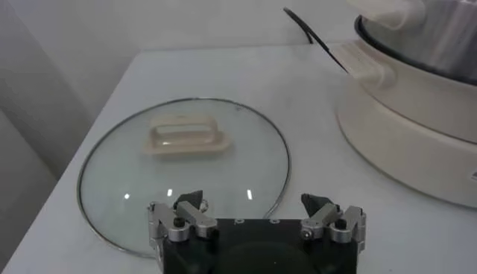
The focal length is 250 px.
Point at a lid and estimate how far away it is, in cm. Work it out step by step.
Location: (194, 144)
Opposite edges: (80, 205), (283, 137)
Span in pixels = √((283 − 80)² + (205 − 137)²) = 214 px
Physical span ≈ 26.8 cm
Depth = focal length × physical span ÷ span in pixels = 250 × 26.8 ÷ 214 = 31.3 cm
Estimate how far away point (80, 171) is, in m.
0.314
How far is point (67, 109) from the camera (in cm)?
67.4
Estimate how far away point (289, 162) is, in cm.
32.0
